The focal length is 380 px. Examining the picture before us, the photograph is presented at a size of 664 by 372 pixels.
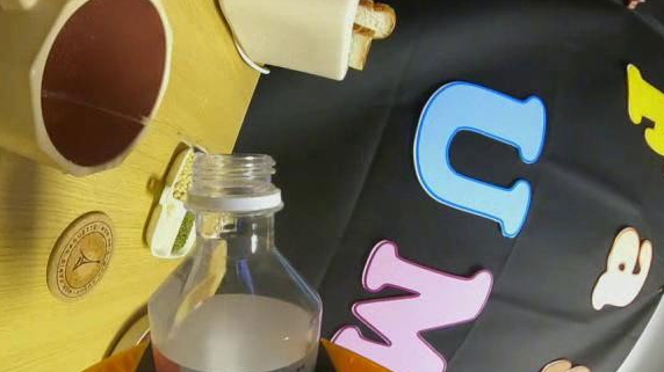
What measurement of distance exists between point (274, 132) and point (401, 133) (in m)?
0.251

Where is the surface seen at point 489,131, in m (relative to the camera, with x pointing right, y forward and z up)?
(0.336, 0.748, 0.127)

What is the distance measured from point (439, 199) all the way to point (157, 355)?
2.273ft

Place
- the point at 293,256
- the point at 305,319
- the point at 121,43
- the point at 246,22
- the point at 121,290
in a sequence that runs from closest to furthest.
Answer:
the point at 305,319
the point at 121,43
the point at 121,290
the point at 246,22
the point at 293,256

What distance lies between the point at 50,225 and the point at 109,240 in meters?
0.077

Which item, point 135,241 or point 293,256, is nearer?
point 135,241

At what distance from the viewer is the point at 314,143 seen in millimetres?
739

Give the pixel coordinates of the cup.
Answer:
(48, 68)

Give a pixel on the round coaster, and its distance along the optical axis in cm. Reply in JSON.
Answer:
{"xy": [81, 255], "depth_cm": 25.5}

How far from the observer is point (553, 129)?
0.756 metres

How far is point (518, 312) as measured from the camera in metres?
0.739

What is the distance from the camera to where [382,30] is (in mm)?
476

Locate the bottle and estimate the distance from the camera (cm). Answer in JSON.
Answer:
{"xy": [236, 334], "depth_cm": 9.9}

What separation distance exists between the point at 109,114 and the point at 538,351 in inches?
38.90

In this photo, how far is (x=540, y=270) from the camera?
29.19 inches

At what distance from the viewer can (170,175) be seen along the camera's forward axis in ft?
1.274

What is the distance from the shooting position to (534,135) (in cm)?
75.3

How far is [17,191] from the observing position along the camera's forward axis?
0.608ft

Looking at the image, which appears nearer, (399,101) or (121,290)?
(121,290)

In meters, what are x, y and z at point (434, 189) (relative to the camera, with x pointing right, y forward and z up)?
(0.206, 0.741, -0.008)
